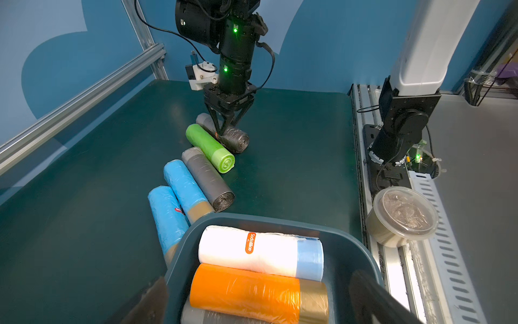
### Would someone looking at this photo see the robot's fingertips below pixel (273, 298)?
no

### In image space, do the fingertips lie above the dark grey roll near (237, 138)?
no

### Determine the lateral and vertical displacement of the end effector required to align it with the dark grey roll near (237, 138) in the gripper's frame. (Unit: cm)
left: 3.9; down: 3.0

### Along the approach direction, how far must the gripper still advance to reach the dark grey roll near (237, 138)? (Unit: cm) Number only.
32.7

